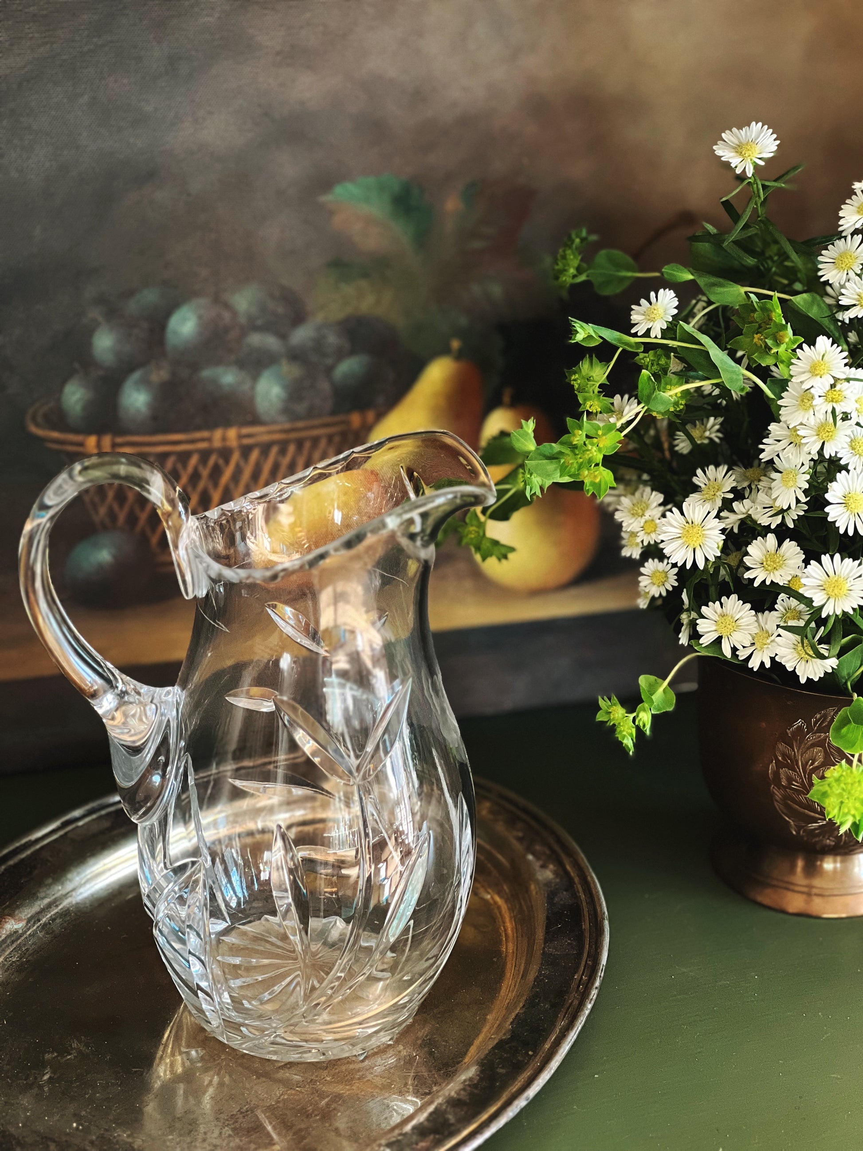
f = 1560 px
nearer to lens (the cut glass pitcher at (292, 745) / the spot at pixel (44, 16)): the cut glass pitcher at (292, 745)
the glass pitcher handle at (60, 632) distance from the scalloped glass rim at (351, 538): 11.3 cm
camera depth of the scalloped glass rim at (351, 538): 52.8 cm
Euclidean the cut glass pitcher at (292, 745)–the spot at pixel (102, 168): 29.1 cm
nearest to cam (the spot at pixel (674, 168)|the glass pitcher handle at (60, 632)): the glass pitcher handle at (60, 632)
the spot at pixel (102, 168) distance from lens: 68.8 cm
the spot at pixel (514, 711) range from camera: 80.6 cm
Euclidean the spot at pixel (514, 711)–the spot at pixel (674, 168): 28.1 cm
